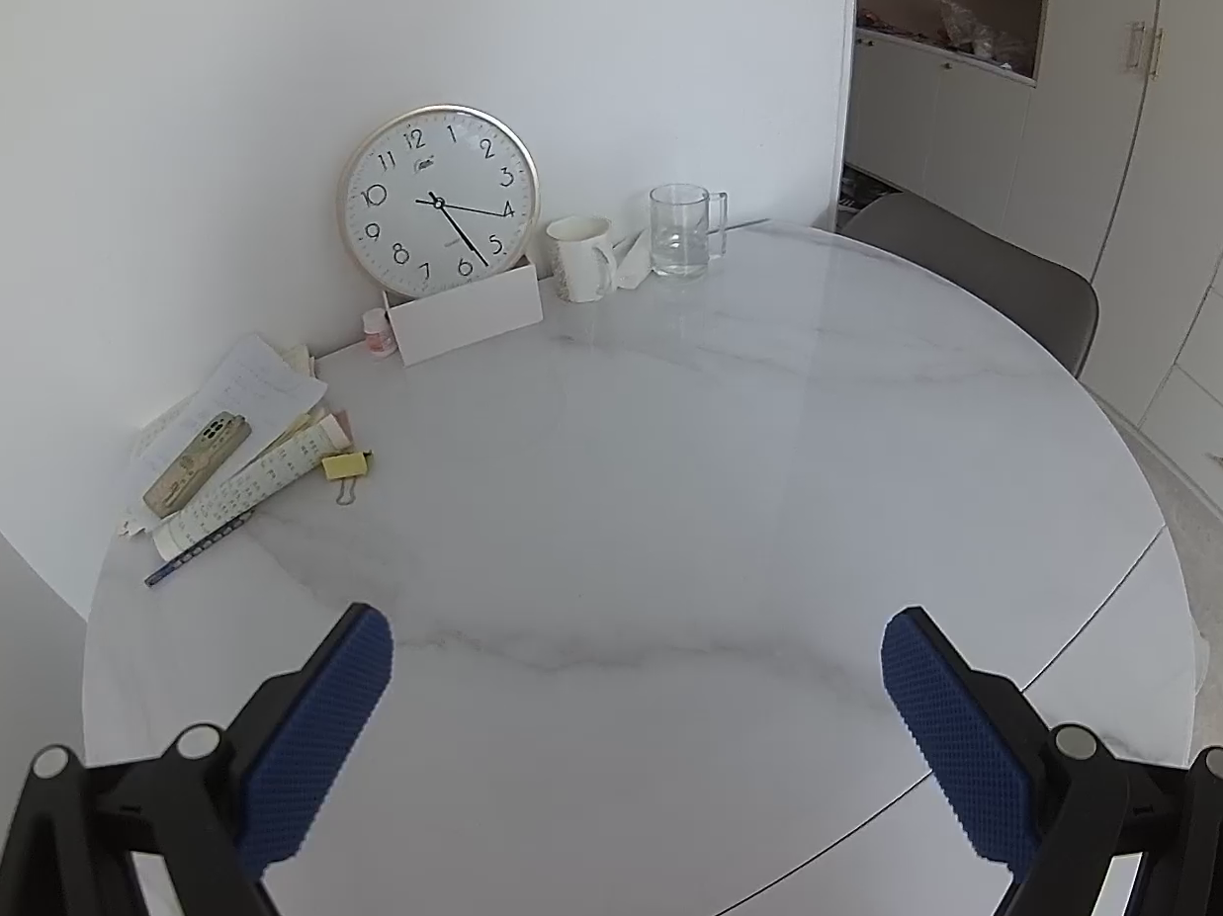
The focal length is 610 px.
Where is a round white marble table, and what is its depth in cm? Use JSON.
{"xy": [697, 501], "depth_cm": 55.5}
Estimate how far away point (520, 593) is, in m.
0.493
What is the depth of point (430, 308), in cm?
68.5
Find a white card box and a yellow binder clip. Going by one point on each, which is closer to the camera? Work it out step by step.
White card box: at (470, 318), depth ≈ 71.9 cm
Yellow binder clip: at (348, 469), depth ≈ 58.3 cm
Compare the depths: 58.3 < 71.9
Closer: yellow binder clip
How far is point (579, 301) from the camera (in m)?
0.803
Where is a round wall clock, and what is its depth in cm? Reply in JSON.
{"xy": [440, 200], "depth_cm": 67.7}
